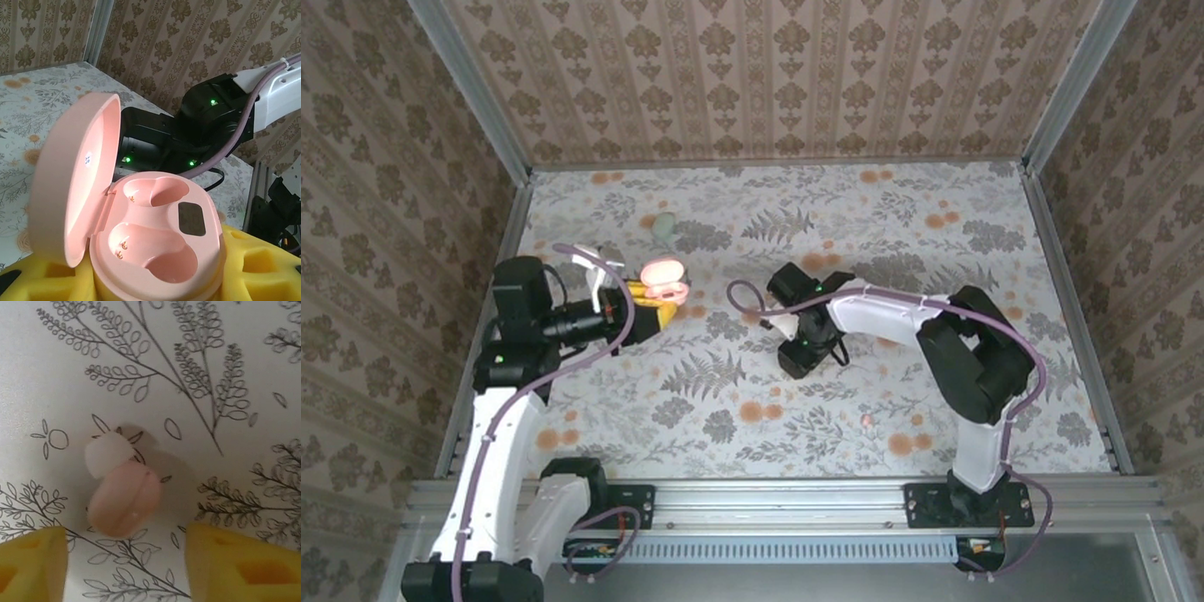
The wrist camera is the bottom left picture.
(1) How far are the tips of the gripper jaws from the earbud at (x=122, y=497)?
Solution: Approximately 0.015 meters.
